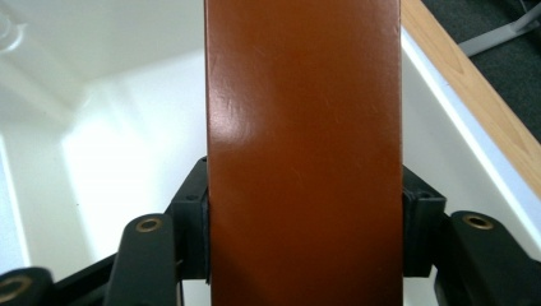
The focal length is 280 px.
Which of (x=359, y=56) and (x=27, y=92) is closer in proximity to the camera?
(x=359, y=56)

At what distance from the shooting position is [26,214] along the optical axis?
0.141 meters

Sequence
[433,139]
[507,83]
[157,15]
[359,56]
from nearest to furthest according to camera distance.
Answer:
[359,56] → [433,139] → [157,15] → [507,83]

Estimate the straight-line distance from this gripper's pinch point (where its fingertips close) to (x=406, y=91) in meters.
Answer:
0.080

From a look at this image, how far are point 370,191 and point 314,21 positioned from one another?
0.046 metres

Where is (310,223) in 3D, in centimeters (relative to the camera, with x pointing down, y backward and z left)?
(1.8, -7.2, -1.1)

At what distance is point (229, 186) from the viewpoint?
0.072 m

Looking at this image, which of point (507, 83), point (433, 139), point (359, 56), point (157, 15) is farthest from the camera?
point (507, 83)

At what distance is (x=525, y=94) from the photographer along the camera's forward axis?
1.122 meters

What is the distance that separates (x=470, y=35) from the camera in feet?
3.942

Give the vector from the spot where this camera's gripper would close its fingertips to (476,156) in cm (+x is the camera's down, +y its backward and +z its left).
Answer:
(-0.5, -1.1, -8.4)

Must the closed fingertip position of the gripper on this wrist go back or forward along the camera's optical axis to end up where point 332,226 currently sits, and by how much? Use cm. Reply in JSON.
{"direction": "back", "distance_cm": 4.1}

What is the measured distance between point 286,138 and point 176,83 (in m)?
0.155

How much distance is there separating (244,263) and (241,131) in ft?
0.112

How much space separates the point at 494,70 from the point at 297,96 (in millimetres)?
1448

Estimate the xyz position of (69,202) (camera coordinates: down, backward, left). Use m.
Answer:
(0.030, -0.166, 0.121)

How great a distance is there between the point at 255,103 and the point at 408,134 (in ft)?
0.372

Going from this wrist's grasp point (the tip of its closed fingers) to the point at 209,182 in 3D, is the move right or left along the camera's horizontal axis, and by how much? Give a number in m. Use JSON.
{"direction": "left", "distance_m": 0.024}

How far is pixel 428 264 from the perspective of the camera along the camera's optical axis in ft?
0.242

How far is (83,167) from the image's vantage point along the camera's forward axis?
0.174 metres

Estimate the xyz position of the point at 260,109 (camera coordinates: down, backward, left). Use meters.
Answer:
(-0.011, -0.072, 0.002)

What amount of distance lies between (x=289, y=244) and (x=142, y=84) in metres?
0.173

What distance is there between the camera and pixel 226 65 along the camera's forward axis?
0.071 metres

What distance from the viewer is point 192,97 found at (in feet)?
0.654

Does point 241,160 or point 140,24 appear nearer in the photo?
point 241,160

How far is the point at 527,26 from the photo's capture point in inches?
45.89

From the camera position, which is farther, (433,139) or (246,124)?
(433,139)
